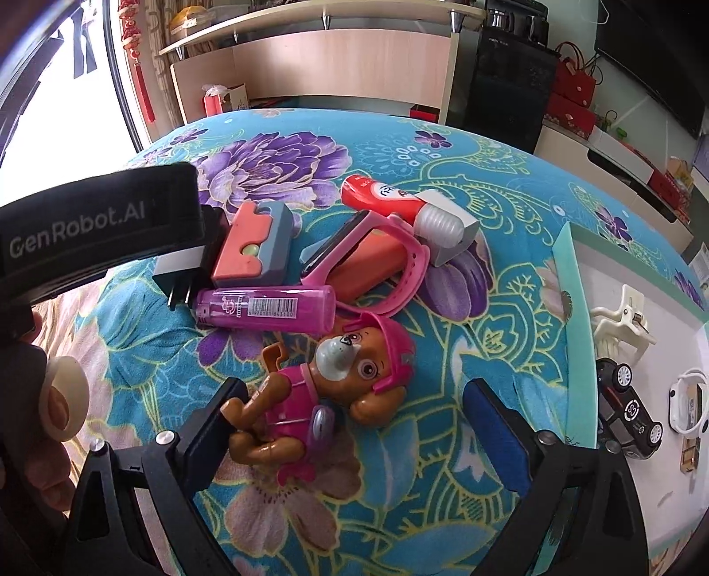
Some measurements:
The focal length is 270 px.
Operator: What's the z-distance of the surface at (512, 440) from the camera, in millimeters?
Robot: 68mm
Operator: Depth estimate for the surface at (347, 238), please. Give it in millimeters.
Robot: 116mm
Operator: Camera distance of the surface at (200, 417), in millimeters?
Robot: 77mm
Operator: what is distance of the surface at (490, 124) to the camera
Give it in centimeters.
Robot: 84.7cm
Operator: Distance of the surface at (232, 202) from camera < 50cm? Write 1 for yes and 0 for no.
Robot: 1
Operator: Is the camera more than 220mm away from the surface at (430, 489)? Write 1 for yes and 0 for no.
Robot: 0
